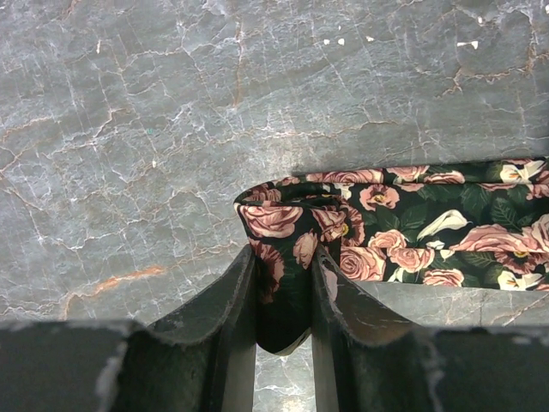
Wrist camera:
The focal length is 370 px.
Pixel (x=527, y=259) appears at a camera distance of 16.7 cm.
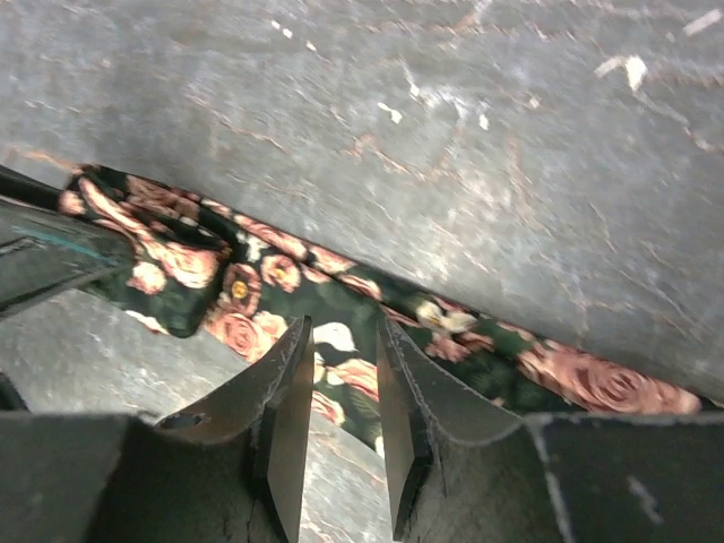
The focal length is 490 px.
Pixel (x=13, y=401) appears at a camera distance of 33.1 cm.
